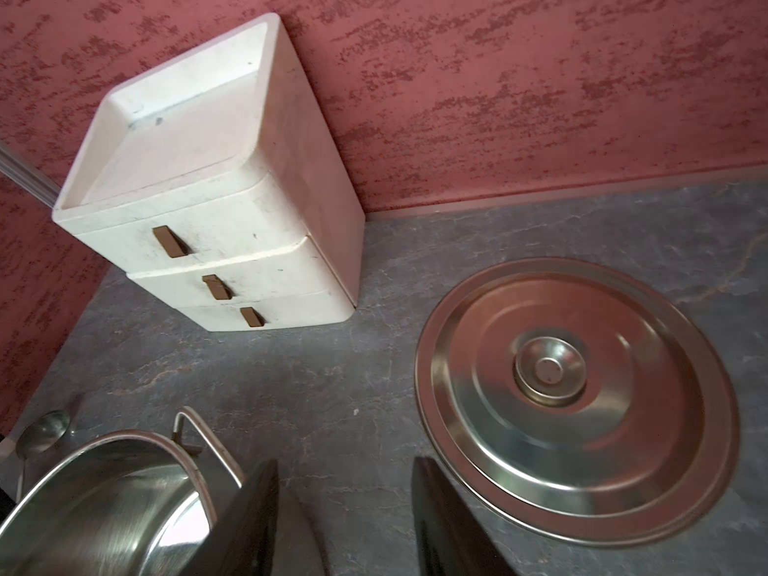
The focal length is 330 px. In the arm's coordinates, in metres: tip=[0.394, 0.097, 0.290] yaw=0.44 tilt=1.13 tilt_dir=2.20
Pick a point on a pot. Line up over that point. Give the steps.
Pot: at (111, 524)
Going straight down, the gripper lands at: (452, 526)
Gap right in the picture: about -0.347 m
Gap up in the picture: about 0.001 m
Picture right, in the arm's axes = (cos(yaw), sin(yaw)) = (cos(0.44), sin(0.44)) = (0.905, 0.426)
Picture up, in the arm's axes = (-sin(yaw), cos(yaw)) = (-0.426, 0.905)
Move = gap right * picture right + gap up * picture up = -0.347 * (0.905, 0.426) + 0.001 * (-0.426, 0.905) = (-0.314, -0.147) m
New position = tip + move = (0.394, 0.097) + (-0.314, -0.147) = (0.080, -0.050) m
Distance to move = sqrt((-0.314)^2 + (-0.147)^2) = 0.347 m
Lined up before moving (within 0.02 m)? 0.347 >= 0.02, so no
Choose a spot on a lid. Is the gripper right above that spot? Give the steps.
Lid: at (578, 410)
Going straight down, the gripper lands at: (452, 526)
Gap right in the picture: about 0.127 m
Gap up in the picture: about 0.080 m
Picture right, in the arm's axes = (cos(yaw), sin(yaw)) = (cos(0.44), sin(0.44)) = (0.905, 0.426)
Picture up, in the arm's axes = (-sin(yaw), cos(yaw)) = (-0.426, 0.905)
Move = gap right * picture right + gap up * picture up = 0.127 * (0.905, 0.426) + 0.080 * (-0.426, 0.905) = (0.081, 0.127) m
New position = tip + move = (0.394, 0.097) + (0.081, 0.127) = (0.475, 0.224) m
Distance to move = sqrt(0.081^2 + 0.127^2) = 0.151 m
Lined up (within 0.02 m)? 0.151 >= 0.02, so no
